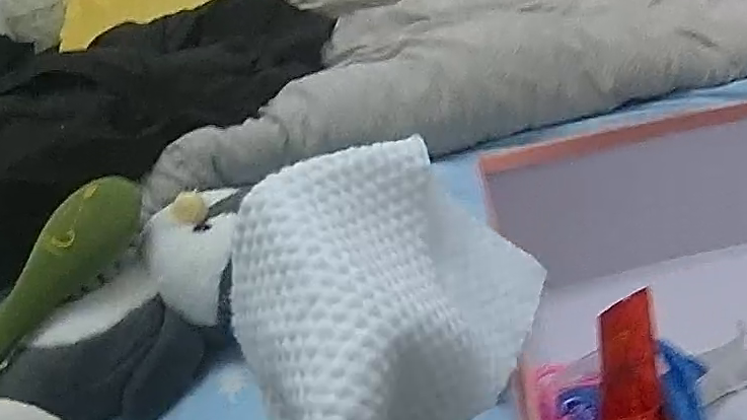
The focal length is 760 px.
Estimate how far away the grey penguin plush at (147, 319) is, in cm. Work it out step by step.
Physical span ≈ 10.5 cm
Edges: (109, 279), (200, 374)
Span in the image = √((200 − 109)² + (374 − 279)²) = 132 px
Depth = focal length × physical span / span in the image = 760 × 10.5 / 132 = 60.5 cm
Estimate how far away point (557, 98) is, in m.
0.746
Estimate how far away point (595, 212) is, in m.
0.531
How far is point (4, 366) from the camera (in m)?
0.548
